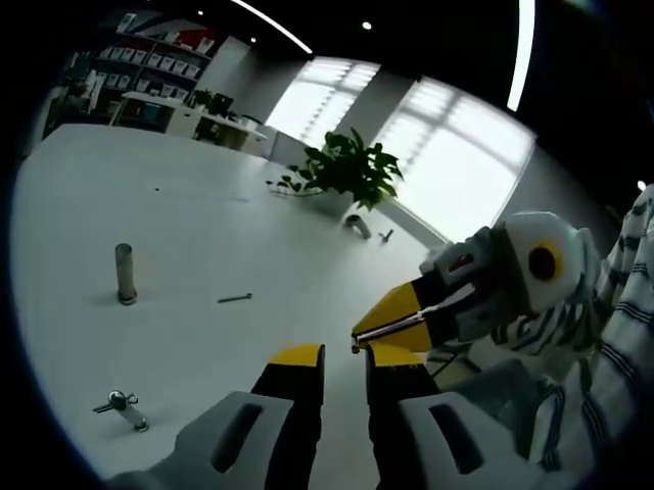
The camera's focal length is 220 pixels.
What is the distance between the camera and the spot at pixel column 306, row 71? Roughly is fine. Tell me briefly. Answer: Maybe 315cm.
Please estimate how far the spot at pixel column 167, row 159 lies from the spot at pixel column 306, row 71. Roughly is fine. Tell me briefly. Answer: I'd say 424cm.
How distant is the spot at pixel column 305, row 262 from the spot at pixel column 263, row 233? Roughly is fine. Tell me briefly. Answer: roughly 11cm
How far off is the spot at pixel column 344, row 68 from the spot at pixel column 373, row 264? Roughly is fine. Tell me briefly. Answer: approx 374cm
Is the spot at pixel column 304, row 76 less than 150cm from the camera? Answer: no
